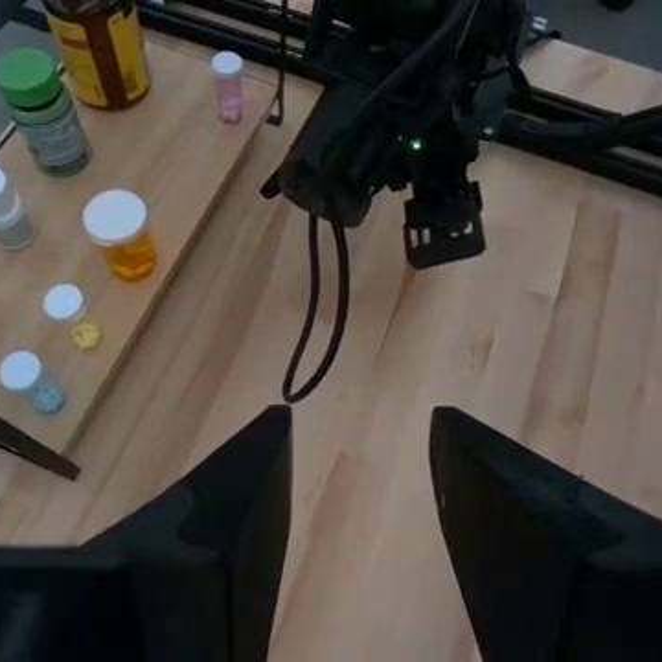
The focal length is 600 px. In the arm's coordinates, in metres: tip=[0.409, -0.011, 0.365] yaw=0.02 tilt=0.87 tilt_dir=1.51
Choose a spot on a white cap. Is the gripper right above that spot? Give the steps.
White cap: at (114, 212)
Where the gripper would land: (288, 615)
Error right in the image ≈ -0.136 m
Error up in the image ≈ 0.256 m
Image right, in the arm's axes = (cos(yaw), sin(yaw)) = (cos(0.02), sin(0.02)) = (1.000, 0.020)
Image up, in the arm's axes = (-sin(yaw), cos(yaw)) = (-0.020, 1.000)
Move = error right × image right + error up × image up = -0.136 × (1.000, 0.020) + 0.256 × (-0.020, 1.000) = (-0.141, 0.253) m
Target = tip + move = (0.409, -0.011) + (-0.141, 0.253) = (0.268, 0.242) m
Distance to move = √((-0.141)² + 0.253²) = 0.290 m
Lined up (within 0.02 m)? 0.290 ≥ 0.02, so no
